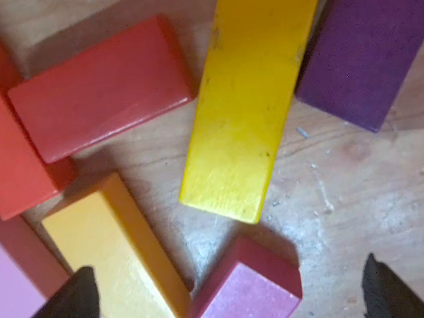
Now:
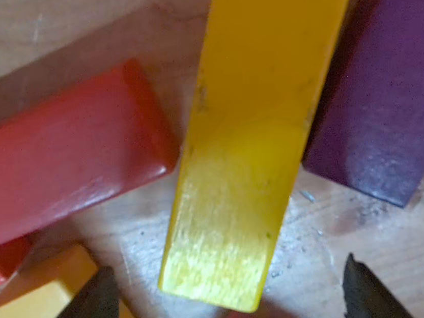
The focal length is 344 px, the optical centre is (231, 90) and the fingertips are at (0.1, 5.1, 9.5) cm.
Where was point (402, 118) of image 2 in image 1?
[373, 55]
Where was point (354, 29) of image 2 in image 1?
out of view
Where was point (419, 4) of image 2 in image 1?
out of view
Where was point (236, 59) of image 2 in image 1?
[242, 5]
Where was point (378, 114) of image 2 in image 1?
[354, 52]
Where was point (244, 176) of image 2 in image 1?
[248, 103]
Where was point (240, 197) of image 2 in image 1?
[245, 121]
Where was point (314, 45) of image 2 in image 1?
out of view
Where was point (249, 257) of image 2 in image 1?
[252, 174]
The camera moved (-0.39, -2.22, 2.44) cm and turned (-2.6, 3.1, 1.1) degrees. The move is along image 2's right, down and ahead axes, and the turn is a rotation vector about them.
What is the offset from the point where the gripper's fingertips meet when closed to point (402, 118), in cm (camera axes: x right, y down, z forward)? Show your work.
In image 1: (373, 55)
Lens distortion: small
With the camera's turn undone = (373, 55) rotated by (2.6, -3.1, -1.1) degrees = (352, 38)
Disparity in y = 38 - 118 = -80 px
Pixels from centre = 38 - 90 = -52 px
Depth = (focal length × move down - pixels from centre × move ahead) / disparity = (344 × (-2.22) - (-52) × 2.44) / (-80) = (-763.68 - (-126.88)) / (-80) = -636.8 / (-80) = 8.0 cm
Right of the camera = (x - centre x) × depth / focal length = (402 - 231) × 8.0 / 344 = 4.0 cm
Down from the camera = (y - centre y) × depth / focal length = (118 - 90) × 8.0 / 344 = 0.7 cm
From the fingertips = (right, down, depth) - fingertips = (4.0, 0.7, 8.0) - (0.1, 5.1, 9.5) = (3.9, -4.4, -1.5) cm
If I closed now, would that point be between the fingertips? no
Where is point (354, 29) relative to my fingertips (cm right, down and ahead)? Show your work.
In image 1: out of view, so can't triangulate
Depth ≈ 8.6 cm
Right of the camera = (x - centre x) × depth / focal length = (354 - 231) × 8.6 / 344 = 3.1 cm
Down from the camera = (y - centre y) × depth / focal length = (29 - 90) × 8.6 / 344 = -1.5 cm
From the fingertips = (right, down, depth) - fingertips = (3.1, -1.5, 8.6) - (0.1, 5.1, 9.5) = (3.0, -6.6, -0.9) cm
If I closed now, would that point be between the fingertips? no
